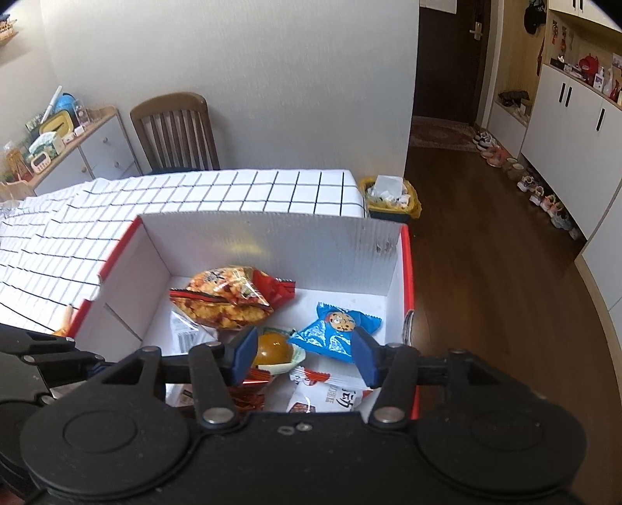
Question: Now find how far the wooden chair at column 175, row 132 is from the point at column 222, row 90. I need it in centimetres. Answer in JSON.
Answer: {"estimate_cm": 29.0}

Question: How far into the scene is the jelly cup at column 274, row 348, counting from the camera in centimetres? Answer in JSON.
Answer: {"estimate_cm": 25.3}

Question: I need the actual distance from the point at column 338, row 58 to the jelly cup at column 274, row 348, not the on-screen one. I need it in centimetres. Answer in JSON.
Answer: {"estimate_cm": 102.2}

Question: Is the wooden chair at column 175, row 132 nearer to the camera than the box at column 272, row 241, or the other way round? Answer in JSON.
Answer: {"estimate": "box"}

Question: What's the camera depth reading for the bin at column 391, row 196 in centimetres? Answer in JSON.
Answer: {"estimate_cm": 112.1}

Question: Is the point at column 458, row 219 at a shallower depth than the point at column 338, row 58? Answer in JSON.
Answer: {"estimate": false}

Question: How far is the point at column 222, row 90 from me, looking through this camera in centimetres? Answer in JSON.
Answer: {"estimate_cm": 96.2}

